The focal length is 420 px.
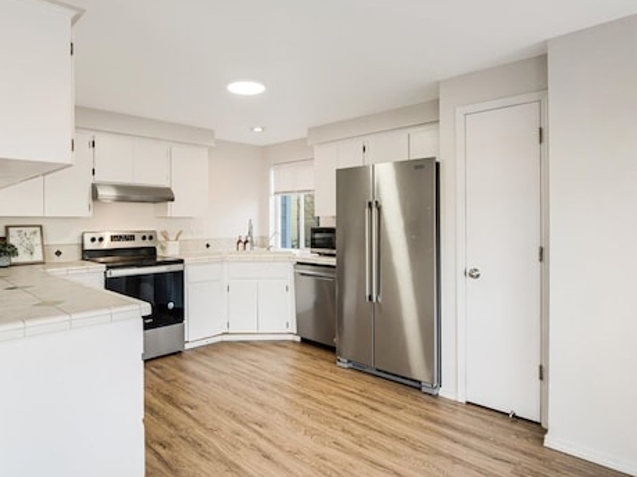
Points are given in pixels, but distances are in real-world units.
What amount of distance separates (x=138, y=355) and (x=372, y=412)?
1.79 metres

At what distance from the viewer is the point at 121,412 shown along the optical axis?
67.8 inches

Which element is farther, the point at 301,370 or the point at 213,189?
the point at 213,189

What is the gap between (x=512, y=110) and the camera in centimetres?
294

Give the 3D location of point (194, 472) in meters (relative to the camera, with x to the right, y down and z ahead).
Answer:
(-0.64, 1.19, 2.15)

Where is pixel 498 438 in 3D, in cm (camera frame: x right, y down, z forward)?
(106, 119, 271)

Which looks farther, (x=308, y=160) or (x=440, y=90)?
(x=308, y=160)

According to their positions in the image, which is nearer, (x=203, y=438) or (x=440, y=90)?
(x=203, y=438)

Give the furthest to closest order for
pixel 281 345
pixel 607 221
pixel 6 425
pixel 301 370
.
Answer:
pixel 281 345
pixel 301 370
pixel 607 221
pixel 6 425

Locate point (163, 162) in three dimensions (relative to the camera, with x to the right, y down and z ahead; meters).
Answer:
(-1.65, -0.80, 4.30)

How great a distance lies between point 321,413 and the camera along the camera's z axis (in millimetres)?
2900

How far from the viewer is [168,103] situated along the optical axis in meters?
3.59

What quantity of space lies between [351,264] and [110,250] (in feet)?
7.81

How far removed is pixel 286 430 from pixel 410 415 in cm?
87

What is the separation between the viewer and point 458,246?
321 cm

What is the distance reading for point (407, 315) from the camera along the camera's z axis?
11.3 feet

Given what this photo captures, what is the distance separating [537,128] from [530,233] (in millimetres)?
675

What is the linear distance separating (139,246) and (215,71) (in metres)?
2.24

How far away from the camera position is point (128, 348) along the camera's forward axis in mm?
1729

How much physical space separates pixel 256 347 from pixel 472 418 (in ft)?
7.09

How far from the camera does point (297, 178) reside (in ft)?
17.5

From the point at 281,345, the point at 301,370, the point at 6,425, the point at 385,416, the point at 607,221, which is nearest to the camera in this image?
the point at 6,425

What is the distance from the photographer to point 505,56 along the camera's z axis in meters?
2.81
